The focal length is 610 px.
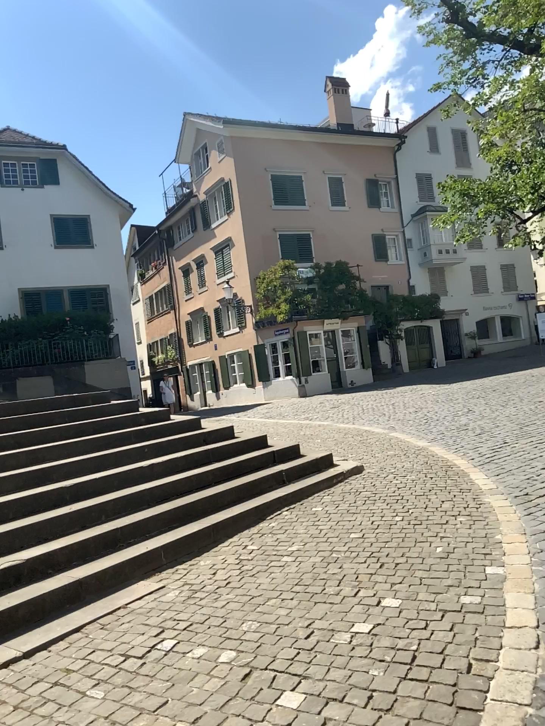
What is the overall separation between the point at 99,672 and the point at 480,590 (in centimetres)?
199

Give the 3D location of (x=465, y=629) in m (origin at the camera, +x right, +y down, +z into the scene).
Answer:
(0.90, 1.27, 2.85)

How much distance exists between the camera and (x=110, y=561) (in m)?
4.26

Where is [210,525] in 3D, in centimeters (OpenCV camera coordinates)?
(-52, 134, 496)

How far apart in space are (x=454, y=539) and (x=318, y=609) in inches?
52.5

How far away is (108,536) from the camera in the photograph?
15.0 ft

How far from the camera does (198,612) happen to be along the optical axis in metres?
3.39

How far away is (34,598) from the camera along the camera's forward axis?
12.1 ft

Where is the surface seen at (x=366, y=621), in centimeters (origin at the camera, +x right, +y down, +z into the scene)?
(47, 131, 305)

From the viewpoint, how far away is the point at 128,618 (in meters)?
3.45

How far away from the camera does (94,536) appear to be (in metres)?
4.50

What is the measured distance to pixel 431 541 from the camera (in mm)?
4156

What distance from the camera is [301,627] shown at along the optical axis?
3.07 meters

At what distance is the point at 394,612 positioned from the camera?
3.12 metres
